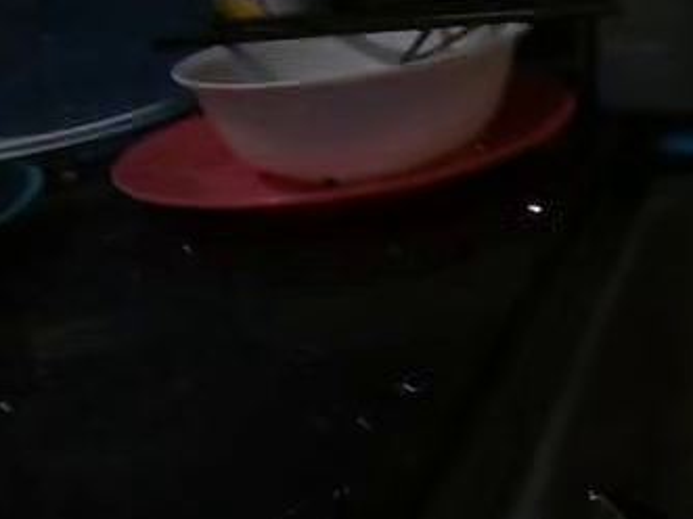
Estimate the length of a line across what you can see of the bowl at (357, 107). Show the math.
True span ≈ 12.5 cm
Opposite edges: (209, 118), (501, 97)
Apparent span = √((501 - 209)² + (118 - 97)²) = 293 px
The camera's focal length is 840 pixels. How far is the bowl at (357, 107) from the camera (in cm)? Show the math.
Depth = focal length × true span / apparent span = 840 × 12.5 / 293 = 35.8 cm
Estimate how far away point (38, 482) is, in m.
0.21
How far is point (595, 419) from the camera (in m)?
0.28
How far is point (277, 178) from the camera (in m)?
0.39
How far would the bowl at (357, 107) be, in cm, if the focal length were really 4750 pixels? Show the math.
Depth = focal length × true span / apparent span = 4750 × 12.5 / 293 = 202.6 cm
